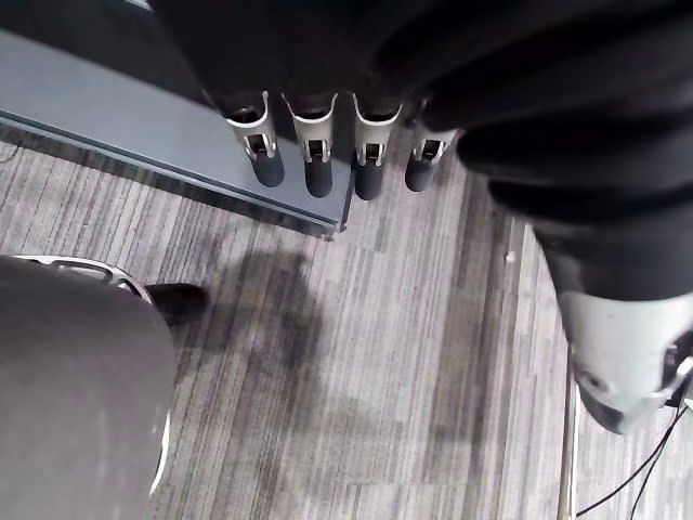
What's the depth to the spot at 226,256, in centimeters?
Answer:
Approx. 57.7cm
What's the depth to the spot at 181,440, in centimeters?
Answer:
Approx. 54.0cm
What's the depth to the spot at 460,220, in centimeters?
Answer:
Approx. 77.2cm
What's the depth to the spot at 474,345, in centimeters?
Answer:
Approx. 75.6cm
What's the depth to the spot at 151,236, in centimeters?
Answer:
Approx. 53.8cm
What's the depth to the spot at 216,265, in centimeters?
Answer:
Approx. 56.9cm
